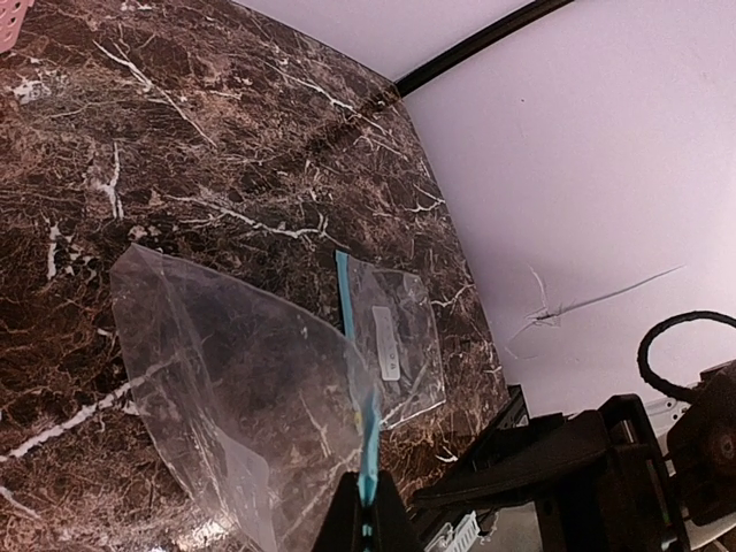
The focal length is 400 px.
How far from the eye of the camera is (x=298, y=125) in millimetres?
474

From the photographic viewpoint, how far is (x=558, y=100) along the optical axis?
26.55 inches

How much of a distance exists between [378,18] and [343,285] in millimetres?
525

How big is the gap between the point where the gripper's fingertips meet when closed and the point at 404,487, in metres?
0.36

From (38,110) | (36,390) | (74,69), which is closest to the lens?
(36,390)

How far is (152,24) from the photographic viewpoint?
330mm

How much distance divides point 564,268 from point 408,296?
387mm

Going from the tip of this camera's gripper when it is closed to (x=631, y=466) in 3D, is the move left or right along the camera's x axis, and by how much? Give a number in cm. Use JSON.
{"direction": "right", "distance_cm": 10.2}

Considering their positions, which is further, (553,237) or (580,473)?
(553,237)

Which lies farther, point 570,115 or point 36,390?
point 570,115

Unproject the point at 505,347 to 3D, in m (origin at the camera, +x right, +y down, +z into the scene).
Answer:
(0.310, 0.148, 0.781)

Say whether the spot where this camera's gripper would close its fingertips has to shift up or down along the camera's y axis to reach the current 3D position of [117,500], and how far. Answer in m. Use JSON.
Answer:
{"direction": "down", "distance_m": 0.088}

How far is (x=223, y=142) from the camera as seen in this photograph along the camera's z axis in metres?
0.37

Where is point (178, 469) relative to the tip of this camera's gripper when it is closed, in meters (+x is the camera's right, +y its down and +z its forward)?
(-0.126, 0.079, 0.138)

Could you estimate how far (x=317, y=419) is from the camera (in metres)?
0.34

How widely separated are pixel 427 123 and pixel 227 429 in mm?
799

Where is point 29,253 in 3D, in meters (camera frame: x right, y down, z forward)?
(-0.216, -0.016, 0.197)

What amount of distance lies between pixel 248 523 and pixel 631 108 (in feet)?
2.83

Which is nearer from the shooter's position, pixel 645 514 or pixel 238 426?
pixel 645 514

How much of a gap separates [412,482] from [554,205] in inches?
22.75

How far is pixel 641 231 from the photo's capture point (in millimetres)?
602

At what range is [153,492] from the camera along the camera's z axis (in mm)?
211

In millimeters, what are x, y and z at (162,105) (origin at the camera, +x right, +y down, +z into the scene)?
(-185, -163, 318)

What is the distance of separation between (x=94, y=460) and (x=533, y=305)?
29.90 inches

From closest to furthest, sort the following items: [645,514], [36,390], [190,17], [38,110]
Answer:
[645,514]
[36,390]
[38,110]
[190,17]

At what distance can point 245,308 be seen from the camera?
1.070 feet

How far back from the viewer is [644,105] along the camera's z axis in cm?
56.8
